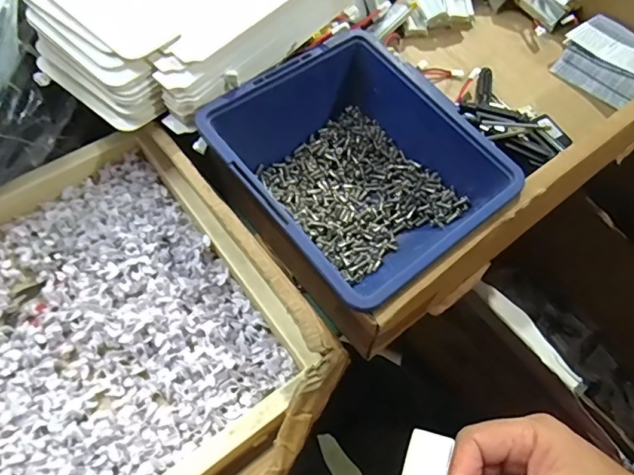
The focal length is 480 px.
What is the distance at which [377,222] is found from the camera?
284 millimetres

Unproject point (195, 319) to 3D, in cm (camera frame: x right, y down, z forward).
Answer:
(-6.3, 4.3, 24.8)

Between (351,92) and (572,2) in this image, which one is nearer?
(351,92)

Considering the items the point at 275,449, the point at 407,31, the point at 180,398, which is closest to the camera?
the point at 275,449

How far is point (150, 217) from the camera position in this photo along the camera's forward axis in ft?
0.89

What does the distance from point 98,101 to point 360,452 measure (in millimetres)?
441

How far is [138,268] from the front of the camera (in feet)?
0.86

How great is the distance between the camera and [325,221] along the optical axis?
0.28 meters

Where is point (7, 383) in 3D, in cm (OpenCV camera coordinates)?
(-14.9, 7.0, 23.5)

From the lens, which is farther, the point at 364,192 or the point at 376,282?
the point at 364,192

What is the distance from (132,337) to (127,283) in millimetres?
32

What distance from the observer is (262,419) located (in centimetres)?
21.7

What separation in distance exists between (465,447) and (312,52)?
23.2 centimetres

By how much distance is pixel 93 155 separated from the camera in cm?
28.7

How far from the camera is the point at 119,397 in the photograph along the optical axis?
23.6 cm

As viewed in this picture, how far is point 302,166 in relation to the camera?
0.30m

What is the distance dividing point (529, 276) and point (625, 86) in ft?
2.32

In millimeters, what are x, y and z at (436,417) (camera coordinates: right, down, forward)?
(141, 212, 556)

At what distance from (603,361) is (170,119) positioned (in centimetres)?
100.7

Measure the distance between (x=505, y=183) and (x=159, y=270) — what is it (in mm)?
195

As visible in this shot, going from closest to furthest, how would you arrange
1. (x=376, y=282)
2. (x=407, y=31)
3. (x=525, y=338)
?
(x=376, y=282) < (x=407, y=31) < (x=525, y=338)

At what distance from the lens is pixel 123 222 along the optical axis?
0.27 metres

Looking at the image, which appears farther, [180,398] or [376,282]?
[376,282]
